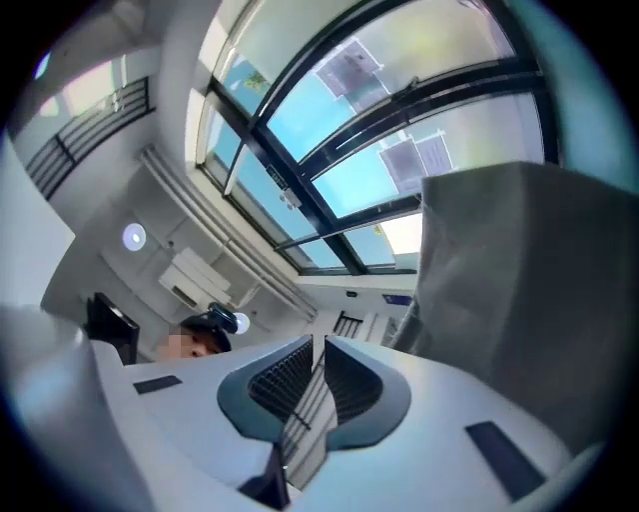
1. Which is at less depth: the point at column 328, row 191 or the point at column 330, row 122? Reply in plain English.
The point at column 330, row 122 sits closer.
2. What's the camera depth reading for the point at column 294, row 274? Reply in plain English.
3.95 m.
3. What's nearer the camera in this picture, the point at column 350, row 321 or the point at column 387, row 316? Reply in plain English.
I'd say the point at column 387, row 316.
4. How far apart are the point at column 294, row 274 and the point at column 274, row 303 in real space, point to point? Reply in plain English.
Estimated: 1.18 m.
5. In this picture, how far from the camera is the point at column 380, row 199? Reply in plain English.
I'd say 1.41 m.
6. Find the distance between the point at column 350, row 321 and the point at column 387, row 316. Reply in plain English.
~1.17 m
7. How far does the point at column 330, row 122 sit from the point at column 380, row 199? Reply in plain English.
Somewhere around 0.87 m.
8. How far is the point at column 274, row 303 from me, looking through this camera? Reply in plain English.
The depth is 4.30 m.
